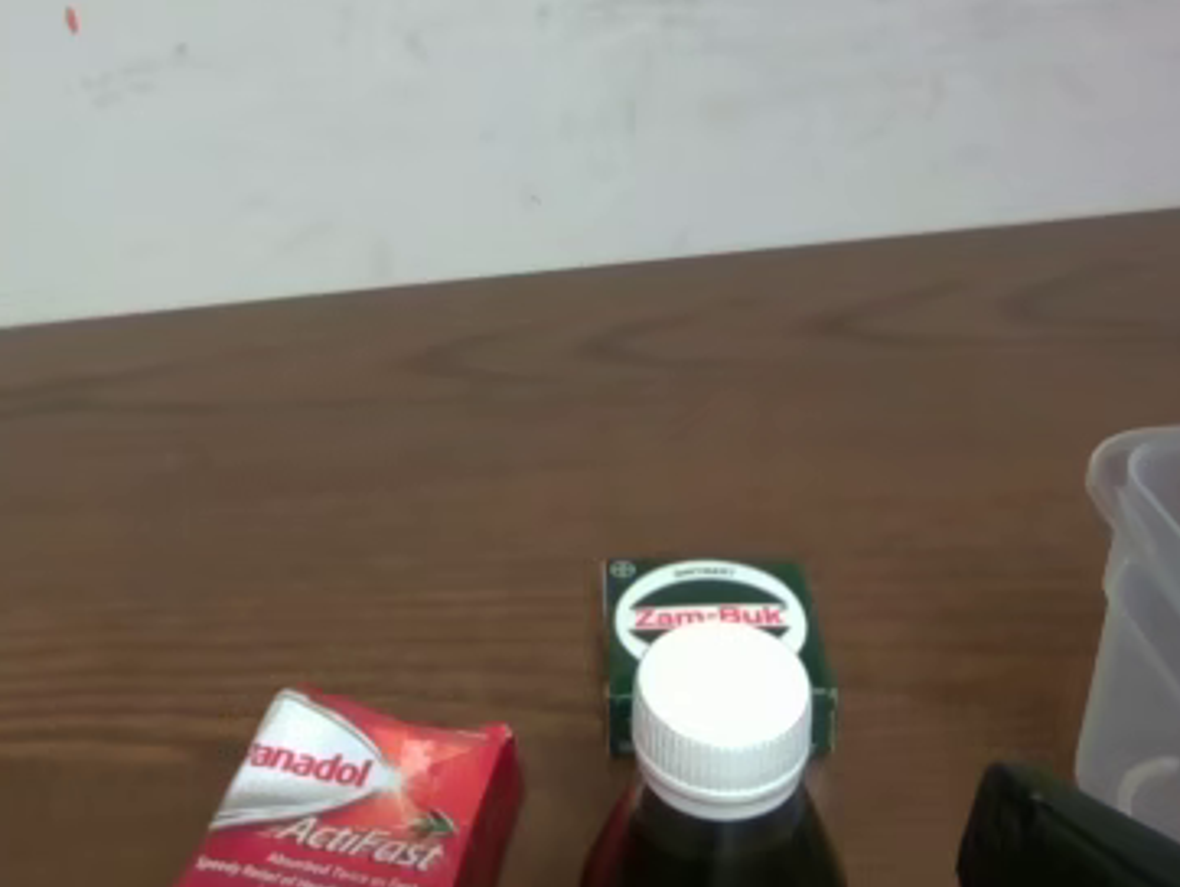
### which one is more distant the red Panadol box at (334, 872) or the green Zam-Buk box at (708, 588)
the green Zam-Buk box

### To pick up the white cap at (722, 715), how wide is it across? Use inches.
1.1 inches

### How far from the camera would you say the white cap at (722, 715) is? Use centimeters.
17.6 centimeters

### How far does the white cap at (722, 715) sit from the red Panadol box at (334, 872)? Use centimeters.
11.4 centimeters

